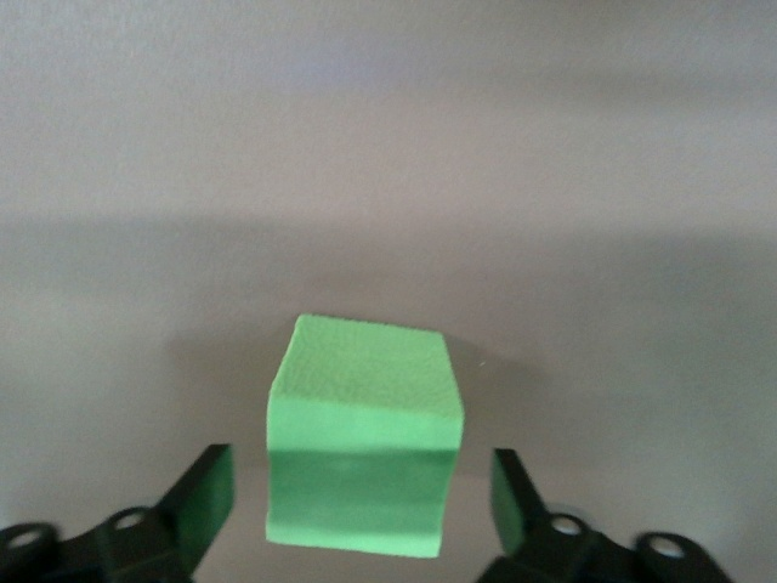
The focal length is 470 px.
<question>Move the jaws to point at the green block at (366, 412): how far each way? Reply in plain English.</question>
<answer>It needs 0.3 centimeters right and 3.1 centimeters up.</answer>
